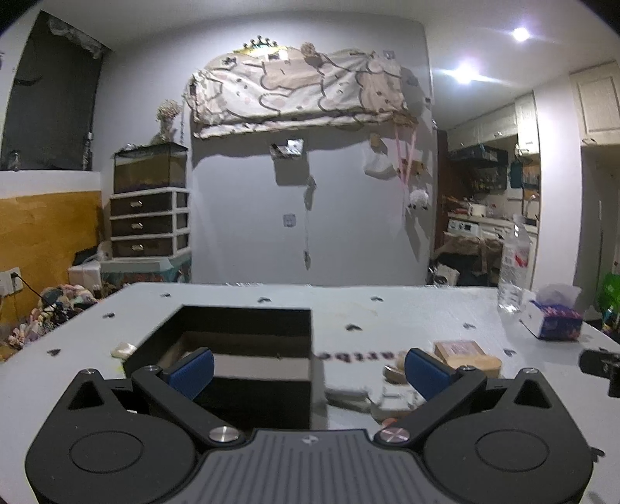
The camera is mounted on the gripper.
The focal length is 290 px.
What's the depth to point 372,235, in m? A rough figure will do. roughly 1.26 metres
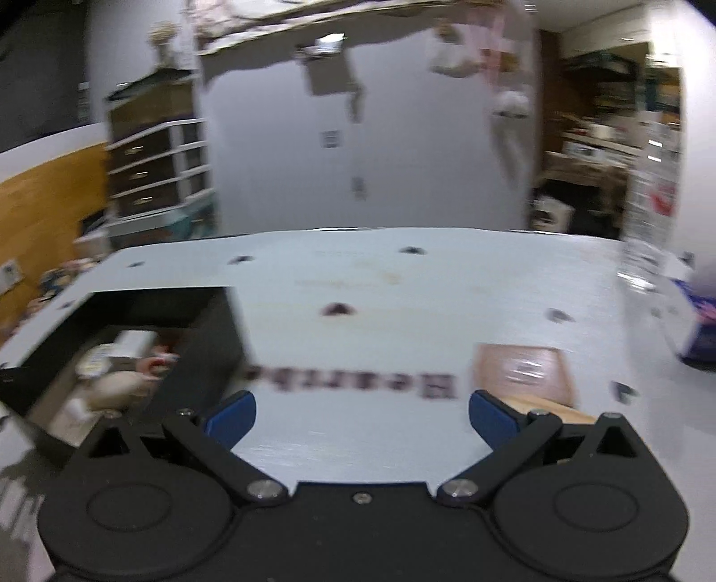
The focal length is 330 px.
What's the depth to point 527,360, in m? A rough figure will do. roughly 0.24 metres
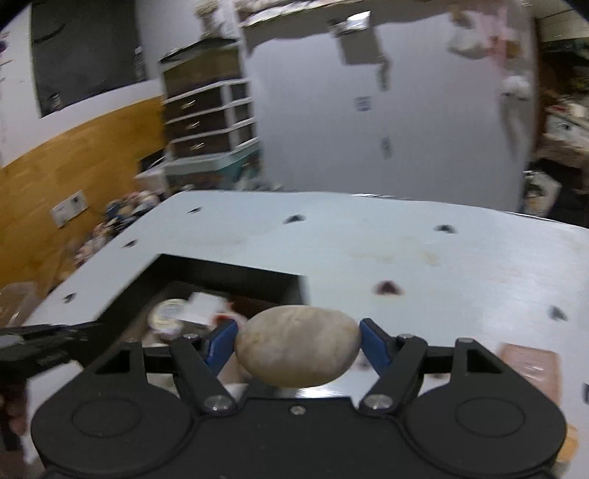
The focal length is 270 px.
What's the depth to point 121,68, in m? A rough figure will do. roughly 0.92 metres
